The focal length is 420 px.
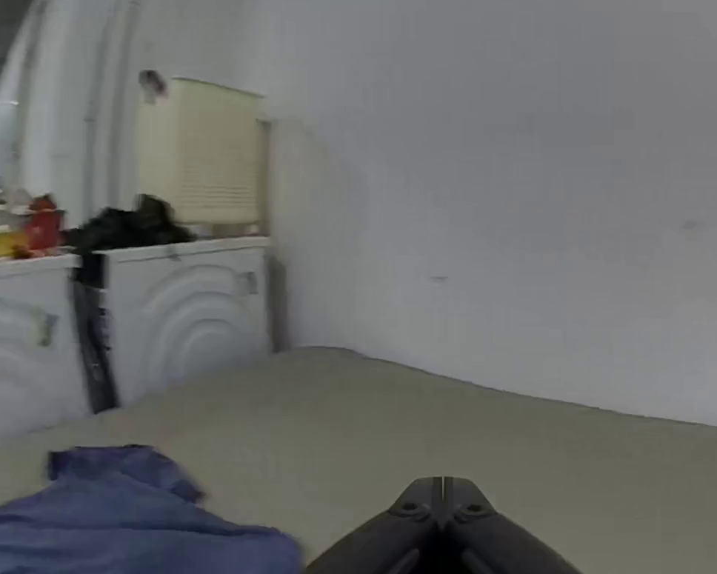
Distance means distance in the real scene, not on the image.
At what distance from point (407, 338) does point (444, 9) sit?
97.7 cm

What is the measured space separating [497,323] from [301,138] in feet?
2.951

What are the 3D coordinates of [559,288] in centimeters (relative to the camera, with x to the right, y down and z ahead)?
(48.8, 0.2, 94.4)

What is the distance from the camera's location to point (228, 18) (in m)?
1.609

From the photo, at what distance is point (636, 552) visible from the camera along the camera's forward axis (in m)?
0.394

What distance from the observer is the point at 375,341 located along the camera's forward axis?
4.281 ft

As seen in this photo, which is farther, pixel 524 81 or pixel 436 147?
pixel 436 147

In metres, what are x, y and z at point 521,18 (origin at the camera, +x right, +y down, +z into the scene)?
(0.392, -0.719, 0.906)

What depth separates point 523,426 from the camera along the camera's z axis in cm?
81.0

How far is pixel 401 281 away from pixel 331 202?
0.357 metres

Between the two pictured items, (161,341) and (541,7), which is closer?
(541,7)

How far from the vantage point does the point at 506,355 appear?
1.045 metres

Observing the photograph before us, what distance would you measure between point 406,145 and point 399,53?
0.293 metres

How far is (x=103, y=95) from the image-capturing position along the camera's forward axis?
1583 mm

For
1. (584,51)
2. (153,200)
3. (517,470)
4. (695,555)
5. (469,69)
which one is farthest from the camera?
(153,200)

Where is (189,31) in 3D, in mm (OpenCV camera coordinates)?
(-891, -1236, 1765)

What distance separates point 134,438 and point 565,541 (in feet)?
2.537

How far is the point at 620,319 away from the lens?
856mm

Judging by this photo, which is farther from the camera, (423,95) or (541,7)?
(423,95)

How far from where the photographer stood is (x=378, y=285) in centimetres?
127.5

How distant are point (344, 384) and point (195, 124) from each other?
891 mm

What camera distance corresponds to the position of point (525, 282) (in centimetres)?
99.8

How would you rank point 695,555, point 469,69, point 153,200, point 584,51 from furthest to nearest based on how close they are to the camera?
point 153,200
point 469,69
point 584,51
point 695,555
